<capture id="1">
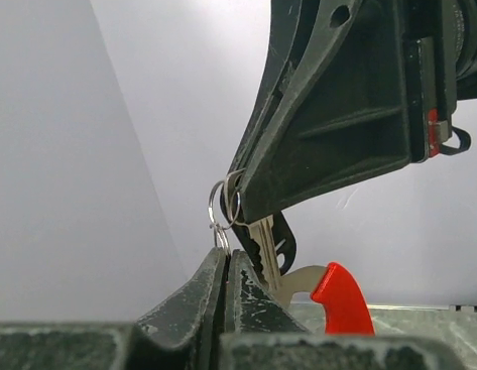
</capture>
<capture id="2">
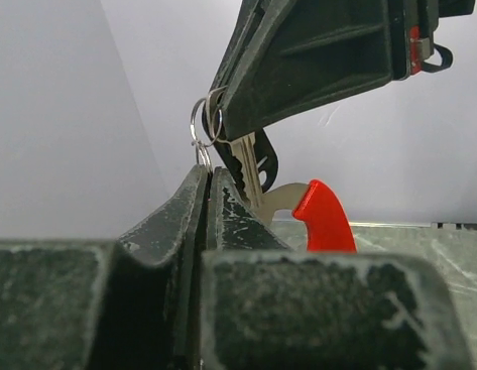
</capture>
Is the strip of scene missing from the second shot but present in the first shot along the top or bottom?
top

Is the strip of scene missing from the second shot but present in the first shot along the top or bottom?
top

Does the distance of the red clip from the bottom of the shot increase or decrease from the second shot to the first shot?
decrease

